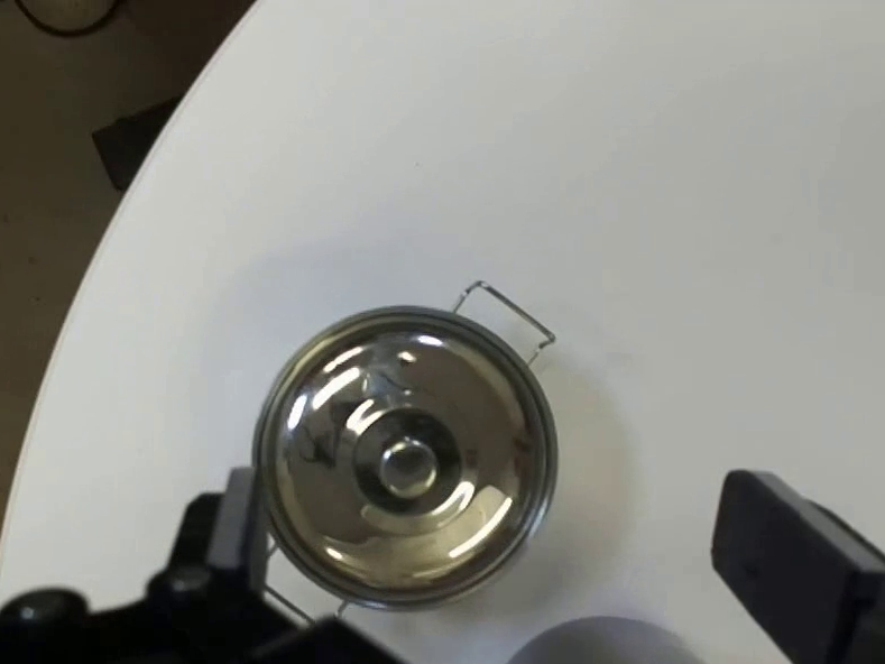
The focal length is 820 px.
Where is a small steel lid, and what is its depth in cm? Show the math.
Location: (405, 444)
Edges: (373, 311), (441, 602)
Size in pixels = √((441 - 373)² + (602 - 311)²) = 299 px
Physical size ≈ 9.9 cm
Distance from the camera = focal length × physical size / size in pixels = 820 × 9.9 / 299 = 27.2 cm
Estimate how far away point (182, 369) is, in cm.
31.2
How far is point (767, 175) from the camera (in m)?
0.307
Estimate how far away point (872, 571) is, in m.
0.125
